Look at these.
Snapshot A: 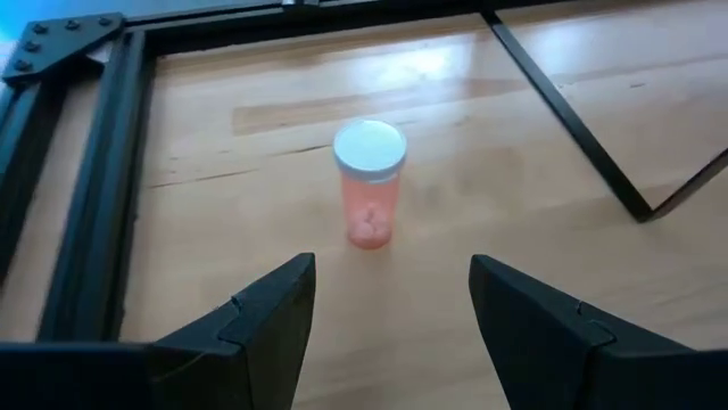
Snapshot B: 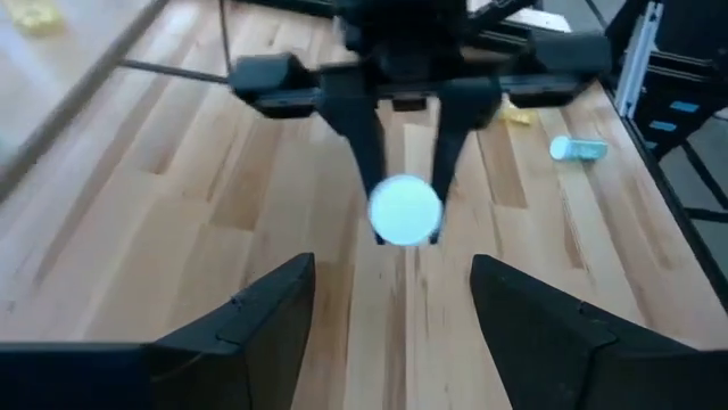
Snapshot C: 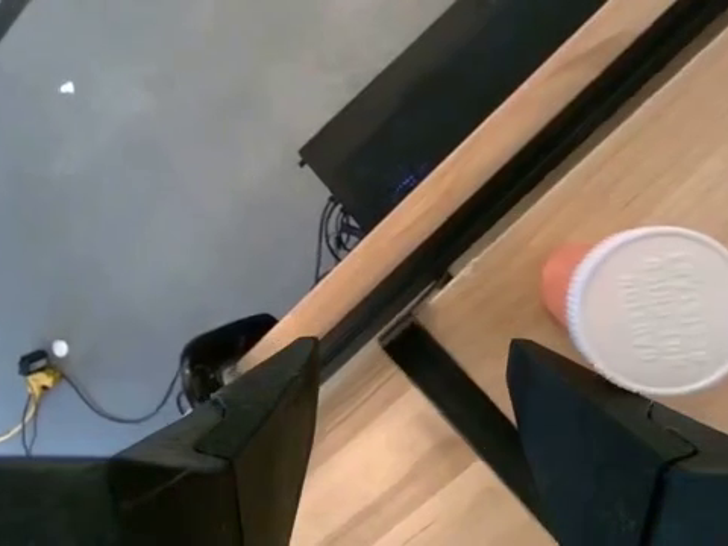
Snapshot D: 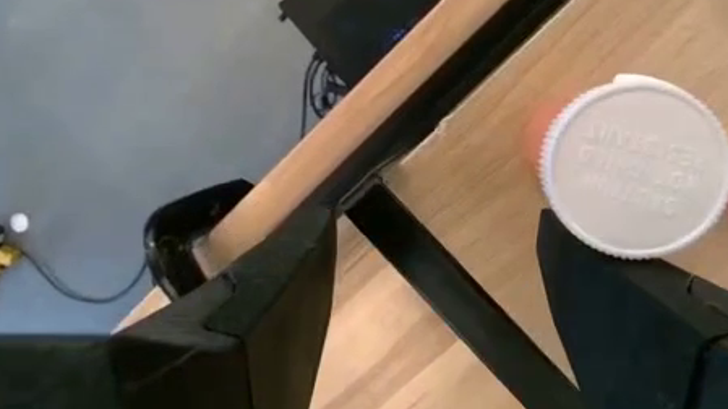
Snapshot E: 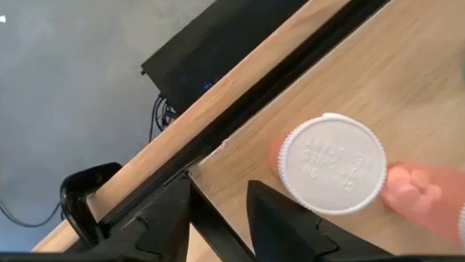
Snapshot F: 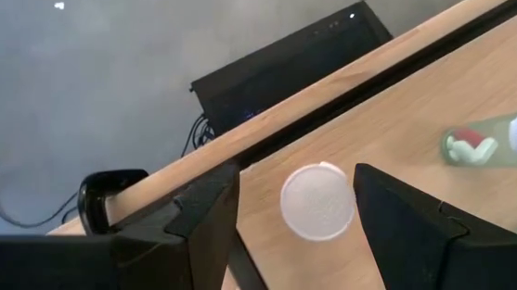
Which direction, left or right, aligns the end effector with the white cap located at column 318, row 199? Right.
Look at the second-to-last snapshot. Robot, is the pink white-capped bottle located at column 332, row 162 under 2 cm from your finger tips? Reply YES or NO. NO.
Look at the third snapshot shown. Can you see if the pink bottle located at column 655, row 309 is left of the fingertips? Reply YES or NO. NO.
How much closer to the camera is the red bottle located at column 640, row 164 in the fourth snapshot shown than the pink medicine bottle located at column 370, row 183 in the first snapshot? 4.9 cm.
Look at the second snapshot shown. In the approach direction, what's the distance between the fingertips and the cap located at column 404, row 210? 4.7 cm.
